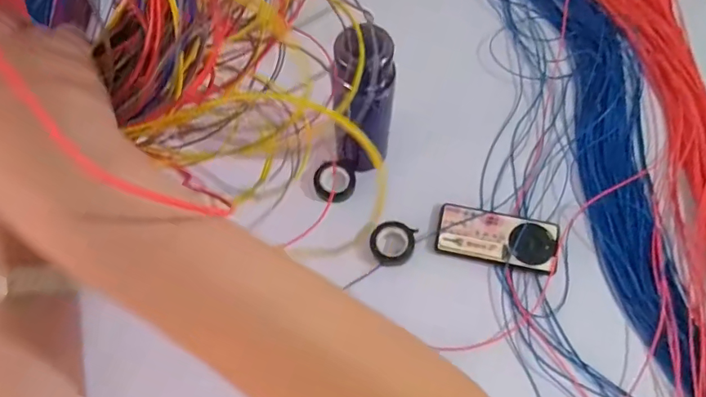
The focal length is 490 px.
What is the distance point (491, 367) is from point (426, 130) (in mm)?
354

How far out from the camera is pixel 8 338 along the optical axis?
0.292 metres

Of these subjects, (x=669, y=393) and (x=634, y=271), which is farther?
(x=634, y=271)

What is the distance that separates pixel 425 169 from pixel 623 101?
1.099 feet

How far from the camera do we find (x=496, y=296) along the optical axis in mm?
649

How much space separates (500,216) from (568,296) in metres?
0.138

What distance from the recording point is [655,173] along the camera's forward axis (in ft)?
2.334

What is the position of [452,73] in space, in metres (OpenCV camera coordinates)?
(0.162, -0.204, 0.791)

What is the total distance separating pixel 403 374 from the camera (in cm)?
24.3

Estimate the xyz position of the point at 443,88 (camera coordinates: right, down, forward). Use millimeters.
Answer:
(145, -177, 782)

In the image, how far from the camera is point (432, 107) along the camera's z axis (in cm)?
77.0

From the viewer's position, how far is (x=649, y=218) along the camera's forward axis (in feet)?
2.222

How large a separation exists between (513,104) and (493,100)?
0.032 m

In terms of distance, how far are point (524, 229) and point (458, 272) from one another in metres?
0.109

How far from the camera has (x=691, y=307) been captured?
2.056 ft

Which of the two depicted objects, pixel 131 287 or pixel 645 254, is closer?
pixel 131 287

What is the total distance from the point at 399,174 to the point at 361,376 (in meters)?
0.499

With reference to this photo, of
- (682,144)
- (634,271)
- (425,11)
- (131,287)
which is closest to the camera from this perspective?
(131,287)

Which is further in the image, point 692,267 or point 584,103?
point 584,103

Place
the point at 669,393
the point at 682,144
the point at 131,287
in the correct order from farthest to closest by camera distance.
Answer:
1. the point at 682,144
2. the point at 669,393
3. the point at 131,287

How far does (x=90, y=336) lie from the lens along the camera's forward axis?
1.783ft

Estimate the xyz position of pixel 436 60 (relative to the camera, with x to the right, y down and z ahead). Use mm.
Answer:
(137, -227, 796)

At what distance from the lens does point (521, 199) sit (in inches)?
27.79
